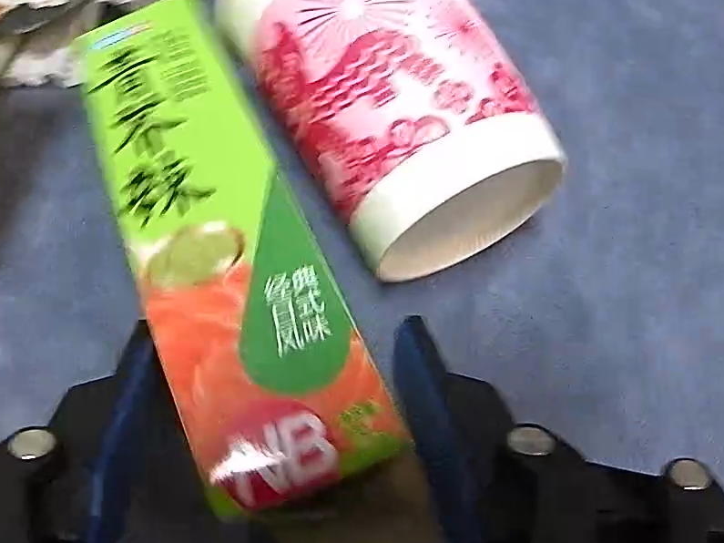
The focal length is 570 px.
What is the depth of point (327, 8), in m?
0.123
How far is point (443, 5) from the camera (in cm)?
12.0
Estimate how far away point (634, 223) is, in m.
0.148
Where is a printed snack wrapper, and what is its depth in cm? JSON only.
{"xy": [284, 403], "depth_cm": 10.0}
